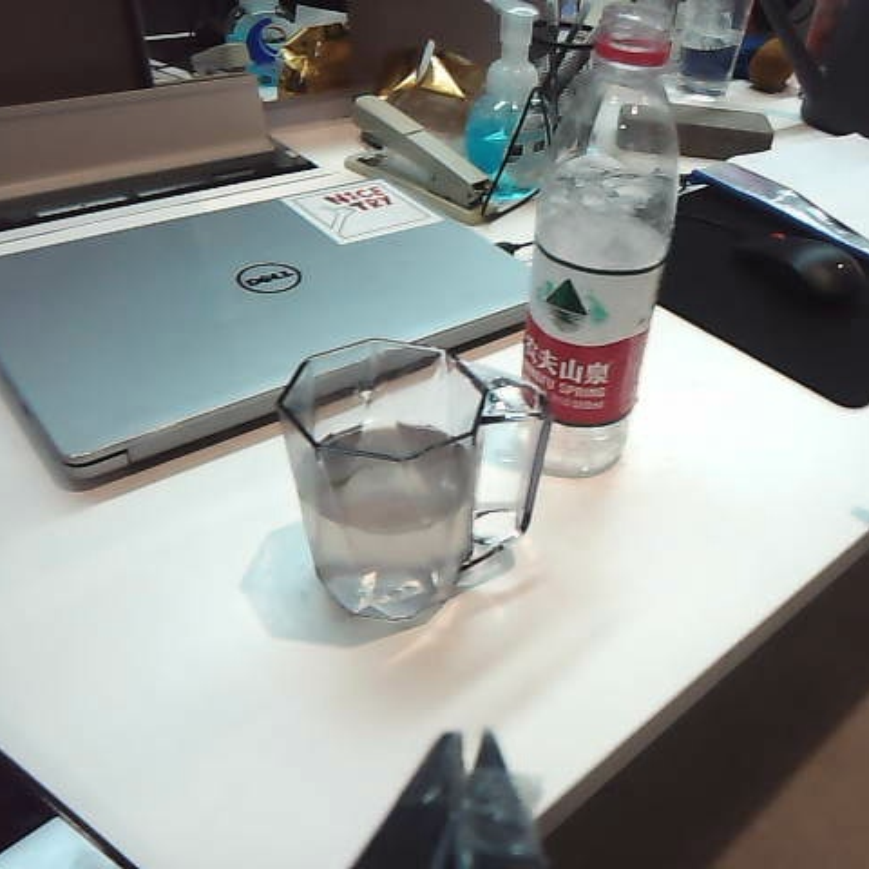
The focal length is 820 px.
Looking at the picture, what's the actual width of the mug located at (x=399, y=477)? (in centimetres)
10.3cm.
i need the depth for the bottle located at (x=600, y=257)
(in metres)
0.370m.
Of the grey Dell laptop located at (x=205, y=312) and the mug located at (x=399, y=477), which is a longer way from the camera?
The grey Dell laptop.
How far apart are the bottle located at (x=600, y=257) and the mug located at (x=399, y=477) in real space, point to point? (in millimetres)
141mm.
